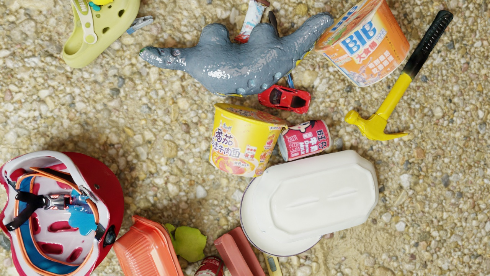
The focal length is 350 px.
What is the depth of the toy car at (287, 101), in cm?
70.3
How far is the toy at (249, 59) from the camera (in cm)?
65.5
